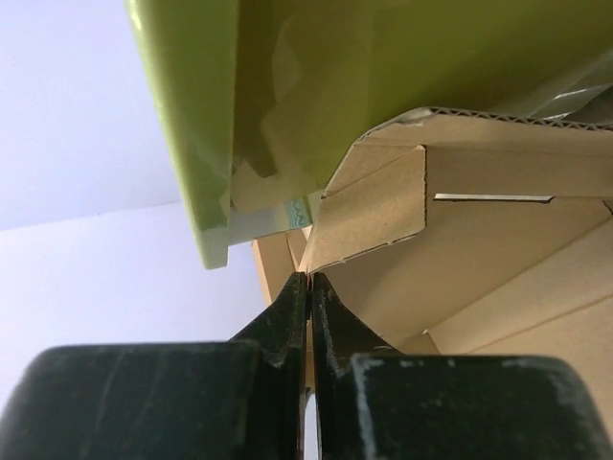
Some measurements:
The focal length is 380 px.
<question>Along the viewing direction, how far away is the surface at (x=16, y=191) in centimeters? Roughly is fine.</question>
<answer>72 centimetres</answer>
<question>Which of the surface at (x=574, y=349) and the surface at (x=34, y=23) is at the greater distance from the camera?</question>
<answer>The surface at (x=34, y=23)</answer>
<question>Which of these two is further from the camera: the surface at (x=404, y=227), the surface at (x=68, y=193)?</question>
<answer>The surface at (x=68, y=193)</answer>
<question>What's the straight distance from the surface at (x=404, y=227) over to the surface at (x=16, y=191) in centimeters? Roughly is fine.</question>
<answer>86 centimetres</answer>
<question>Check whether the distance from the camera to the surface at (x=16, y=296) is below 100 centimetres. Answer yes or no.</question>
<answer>Yes</answer>
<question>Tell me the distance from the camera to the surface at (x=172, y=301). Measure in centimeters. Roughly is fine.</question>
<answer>82 centimetres</answer>
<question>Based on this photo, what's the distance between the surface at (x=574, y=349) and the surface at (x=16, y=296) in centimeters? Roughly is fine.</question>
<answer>94 centimetres</answer>
